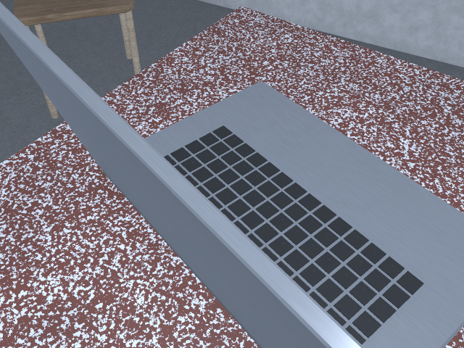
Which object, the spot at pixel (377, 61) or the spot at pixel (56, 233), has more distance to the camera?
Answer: spot at pixel (377, 61)
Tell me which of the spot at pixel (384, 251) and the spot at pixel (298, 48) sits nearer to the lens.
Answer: spot at pixel (384, 251)
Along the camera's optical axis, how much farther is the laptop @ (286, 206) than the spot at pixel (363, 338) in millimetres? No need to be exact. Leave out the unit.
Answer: 92
